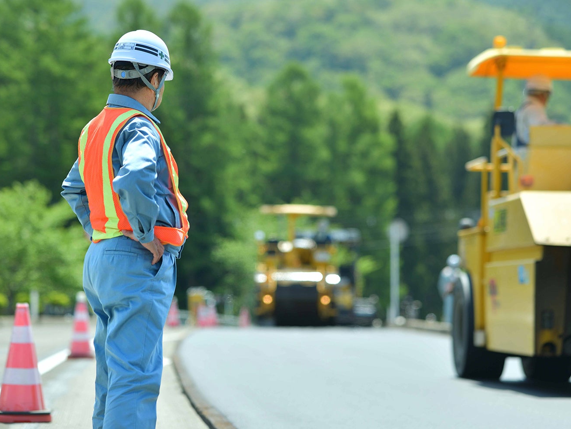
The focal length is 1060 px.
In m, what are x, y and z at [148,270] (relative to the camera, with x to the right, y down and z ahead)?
(-0.64, 0.26, 4.91)

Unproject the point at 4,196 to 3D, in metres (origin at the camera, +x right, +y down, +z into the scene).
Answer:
(-11.43, -0.74, 43.08)

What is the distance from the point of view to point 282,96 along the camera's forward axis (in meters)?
71.1

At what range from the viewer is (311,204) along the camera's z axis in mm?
70605

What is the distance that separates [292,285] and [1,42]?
3330 centimetres

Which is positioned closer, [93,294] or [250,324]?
[93,294]

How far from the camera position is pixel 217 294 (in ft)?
210

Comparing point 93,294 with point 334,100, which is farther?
point 334,100

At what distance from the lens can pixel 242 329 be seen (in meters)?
26.4

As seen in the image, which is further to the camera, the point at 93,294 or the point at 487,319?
the point at 487,319

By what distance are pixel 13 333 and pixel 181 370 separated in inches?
172

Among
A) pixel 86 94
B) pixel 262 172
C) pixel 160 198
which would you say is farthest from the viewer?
pixel 262 172

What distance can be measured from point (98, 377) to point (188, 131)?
56.4 meters

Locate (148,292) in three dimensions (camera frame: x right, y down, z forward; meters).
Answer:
(-0.63, 0.36, 4.89)

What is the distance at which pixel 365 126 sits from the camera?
74.6 metres

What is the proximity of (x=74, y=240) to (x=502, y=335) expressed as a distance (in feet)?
119

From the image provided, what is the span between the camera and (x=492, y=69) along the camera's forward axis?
1217 cm

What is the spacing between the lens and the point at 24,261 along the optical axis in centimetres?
4076

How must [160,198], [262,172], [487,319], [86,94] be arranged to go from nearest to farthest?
1. [160,198]
2. [487,319]
3. [86,94]
4. [262,172]

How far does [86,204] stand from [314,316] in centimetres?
2822

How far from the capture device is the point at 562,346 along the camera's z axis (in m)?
9.89

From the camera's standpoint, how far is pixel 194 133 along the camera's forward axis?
201ft

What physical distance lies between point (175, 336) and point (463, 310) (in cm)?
1093
